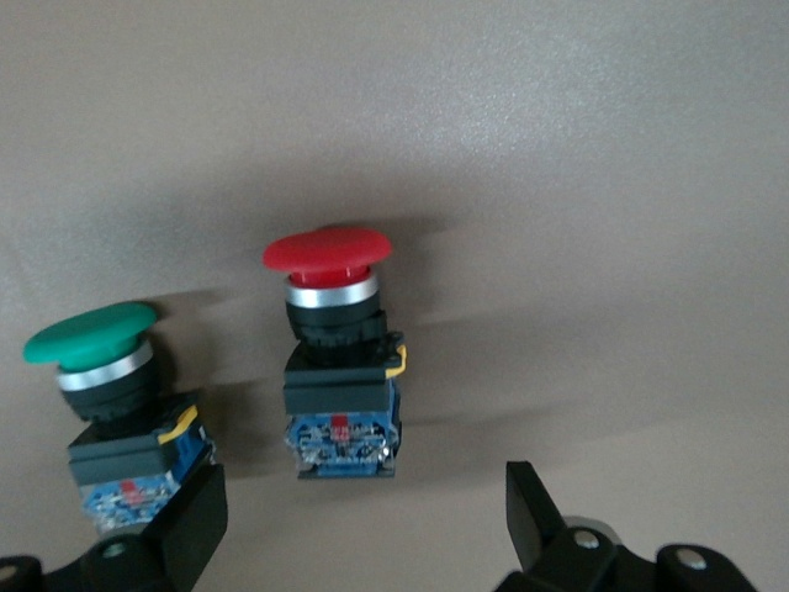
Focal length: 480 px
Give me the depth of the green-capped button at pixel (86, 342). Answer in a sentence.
The green-capped button at pixel (86, 342) is at a depth of 14.4 cm.
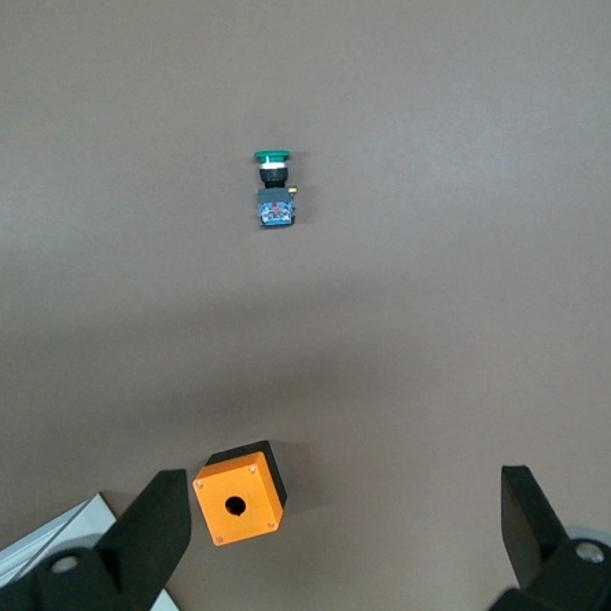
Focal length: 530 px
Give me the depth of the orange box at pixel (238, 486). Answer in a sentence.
The orange box at pixel (238, 486) is at a depth of 55.5 cm.
